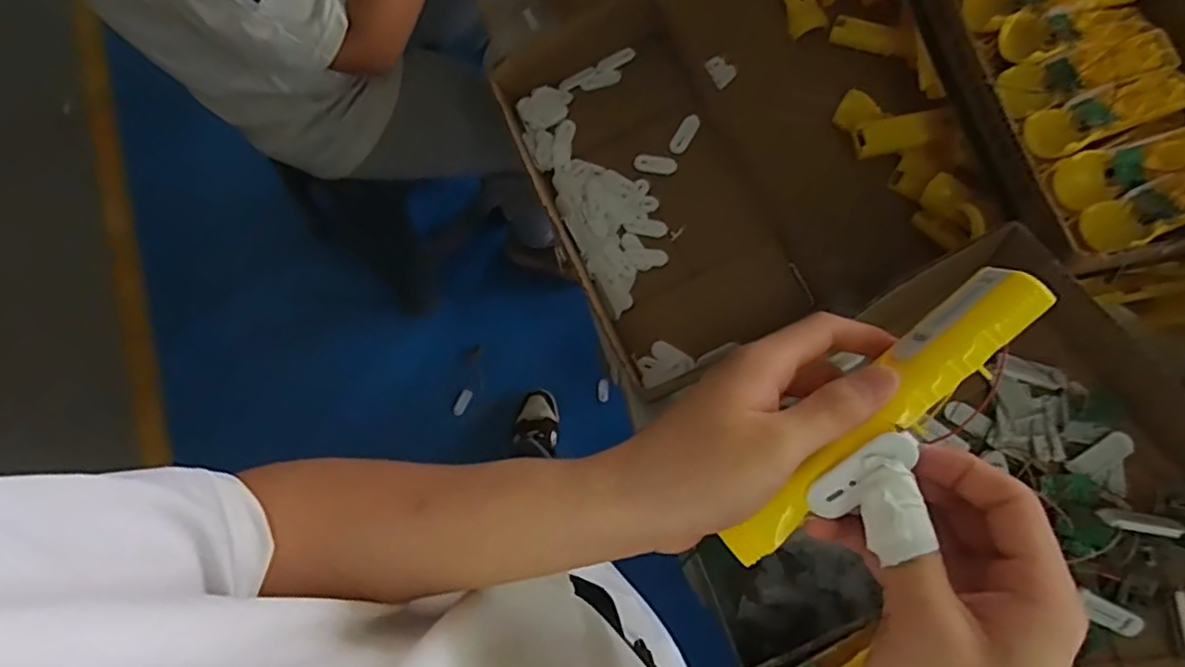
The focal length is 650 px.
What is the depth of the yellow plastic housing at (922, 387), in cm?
27.2
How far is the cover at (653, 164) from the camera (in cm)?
75.4
